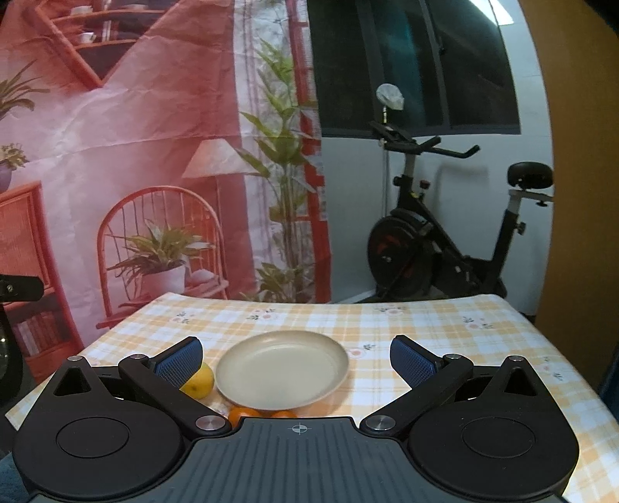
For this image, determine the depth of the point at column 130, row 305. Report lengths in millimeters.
It's roughly 752 mm from the lens.
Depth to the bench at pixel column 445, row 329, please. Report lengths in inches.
Its depth is about 18.7 in.
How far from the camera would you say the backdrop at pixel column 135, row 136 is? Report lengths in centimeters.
65.9 cm, roughly.
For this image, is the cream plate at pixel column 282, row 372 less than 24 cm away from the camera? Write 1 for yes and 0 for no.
0
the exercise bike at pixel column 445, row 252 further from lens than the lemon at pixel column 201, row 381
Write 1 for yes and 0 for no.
1
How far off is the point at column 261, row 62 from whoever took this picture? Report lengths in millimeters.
The point at column 261, row 62 sits about 861 mm away.
